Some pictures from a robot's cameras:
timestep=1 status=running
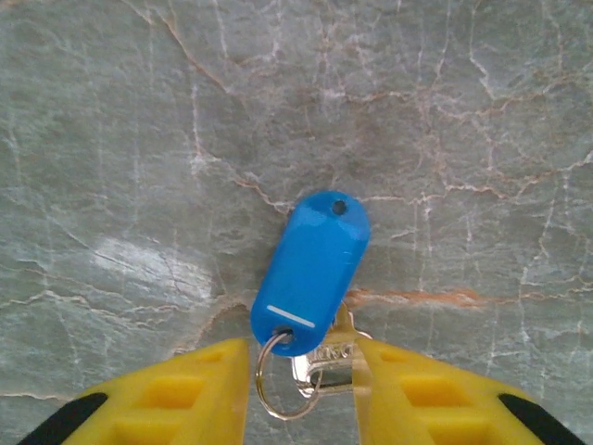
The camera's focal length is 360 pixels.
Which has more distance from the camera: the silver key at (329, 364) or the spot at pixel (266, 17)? The silver key at (329, 364).
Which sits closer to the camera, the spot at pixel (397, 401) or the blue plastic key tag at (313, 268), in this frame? The spot at pixel (397, 401).
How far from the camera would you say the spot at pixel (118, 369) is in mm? 113 millimeters.
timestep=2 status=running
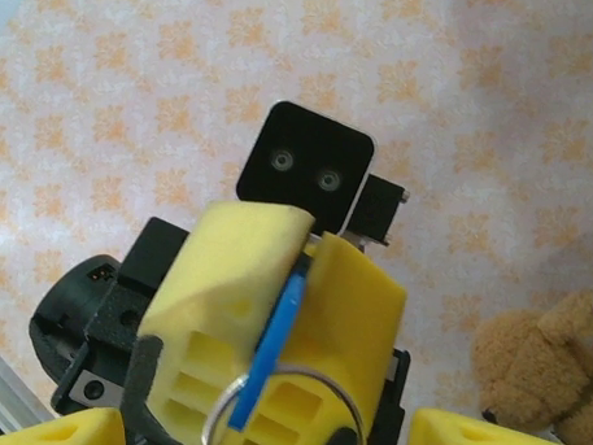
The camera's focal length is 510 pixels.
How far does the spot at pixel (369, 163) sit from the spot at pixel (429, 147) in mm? 450 millimeters.
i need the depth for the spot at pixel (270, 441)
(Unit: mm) 108 millimeters.
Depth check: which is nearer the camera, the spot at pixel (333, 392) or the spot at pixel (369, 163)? The spot at pixel (333, 392).
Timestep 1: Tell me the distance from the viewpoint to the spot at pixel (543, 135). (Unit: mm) 93 millimeters.
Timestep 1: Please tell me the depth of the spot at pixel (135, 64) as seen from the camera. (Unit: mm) 92 millimeters.
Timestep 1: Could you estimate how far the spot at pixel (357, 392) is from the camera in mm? 88 millimeters.
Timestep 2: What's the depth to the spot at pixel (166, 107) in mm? 660 millimeters.
